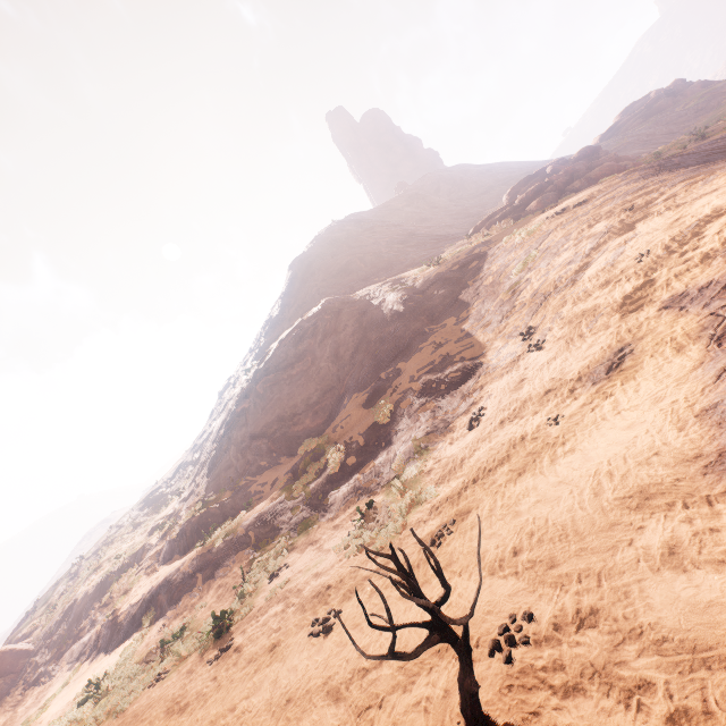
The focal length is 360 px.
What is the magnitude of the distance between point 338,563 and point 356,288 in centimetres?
2540

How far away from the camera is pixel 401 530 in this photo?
8469mm

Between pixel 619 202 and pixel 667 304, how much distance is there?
7.56m

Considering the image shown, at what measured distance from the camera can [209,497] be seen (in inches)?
837

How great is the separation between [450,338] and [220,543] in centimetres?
1344

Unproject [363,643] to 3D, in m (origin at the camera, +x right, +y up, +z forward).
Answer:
(0.01, -4.38, 5.66)

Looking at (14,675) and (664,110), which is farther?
(664,110)

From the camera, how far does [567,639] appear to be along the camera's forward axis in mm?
3625

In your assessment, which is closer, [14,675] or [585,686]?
[585,686]

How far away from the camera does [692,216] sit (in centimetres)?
905

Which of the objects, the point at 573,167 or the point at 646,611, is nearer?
the point at 646,611

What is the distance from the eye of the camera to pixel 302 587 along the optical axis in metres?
9.55

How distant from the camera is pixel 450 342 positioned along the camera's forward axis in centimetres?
1512

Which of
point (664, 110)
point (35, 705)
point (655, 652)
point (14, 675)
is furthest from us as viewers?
point (664, 110)

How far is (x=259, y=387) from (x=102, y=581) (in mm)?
16702

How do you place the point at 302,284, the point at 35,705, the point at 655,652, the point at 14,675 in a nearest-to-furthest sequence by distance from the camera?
the point at 655,652, the point at 35,705, the point at 14,675, the point at 302,284

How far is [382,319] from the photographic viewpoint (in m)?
21.0

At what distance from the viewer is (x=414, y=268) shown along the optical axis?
2898 centimetres

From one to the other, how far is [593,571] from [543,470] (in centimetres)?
247

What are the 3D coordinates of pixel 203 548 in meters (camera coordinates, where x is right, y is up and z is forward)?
(-7.24, -8.42, 16.48)

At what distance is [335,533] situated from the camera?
11.6 metres

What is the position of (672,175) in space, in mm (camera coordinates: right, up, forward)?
(10731, 6517, 12602)

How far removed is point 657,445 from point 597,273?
709 centimetres
